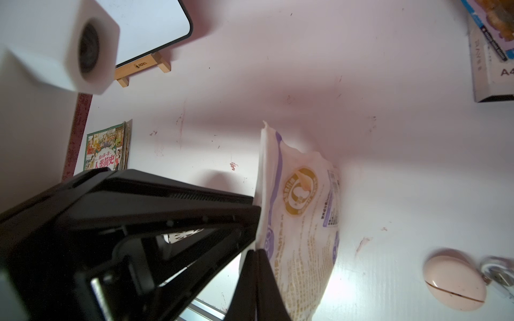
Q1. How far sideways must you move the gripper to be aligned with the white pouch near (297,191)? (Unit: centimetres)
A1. right: 3.0 cm

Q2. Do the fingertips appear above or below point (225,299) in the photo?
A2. above

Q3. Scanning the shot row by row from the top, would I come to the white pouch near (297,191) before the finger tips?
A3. yes

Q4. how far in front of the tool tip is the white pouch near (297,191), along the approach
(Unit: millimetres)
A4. 44 mm

